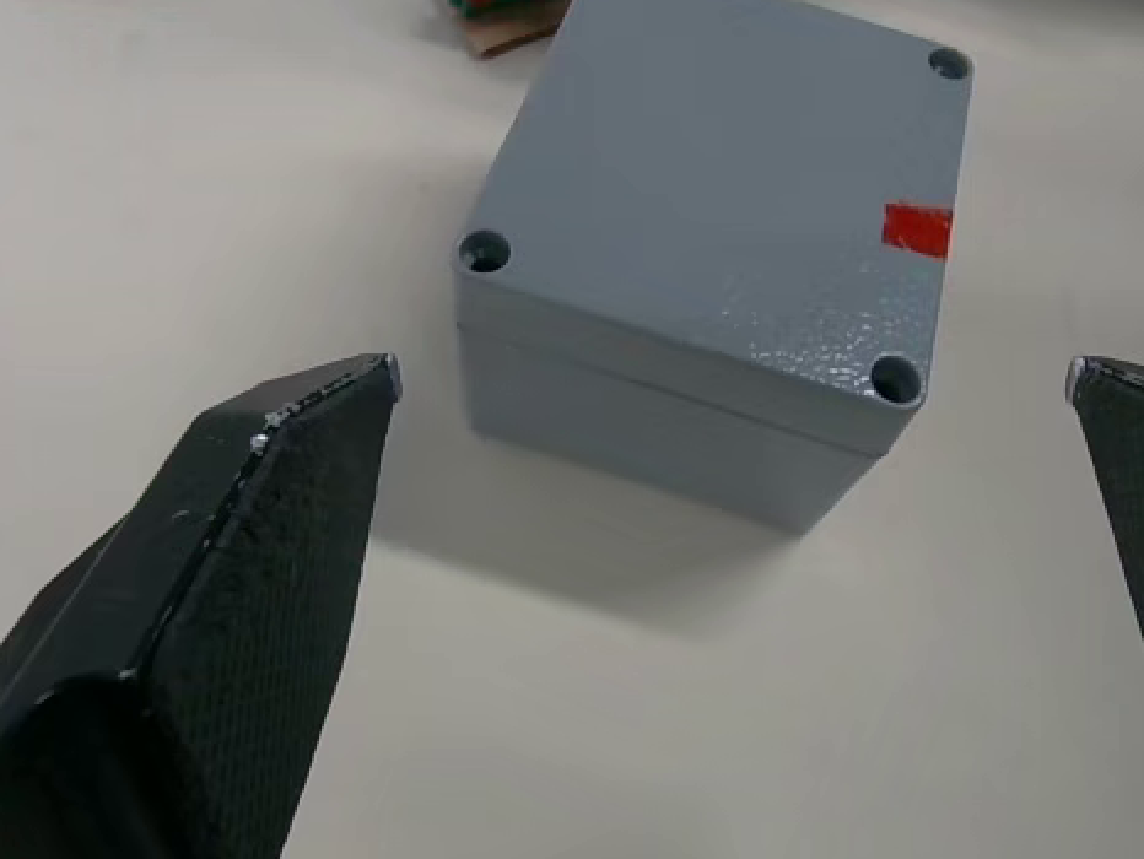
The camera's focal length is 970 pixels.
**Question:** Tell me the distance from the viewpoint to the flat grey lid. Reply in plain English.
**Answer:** It's roughly 15.7 cm from the lens.

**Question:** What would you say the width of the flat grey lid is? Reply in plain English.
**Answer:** I'd put it at 7.1 cm.

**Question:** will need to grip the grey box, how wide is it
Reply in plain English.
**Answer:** Something like 7.2 cm.

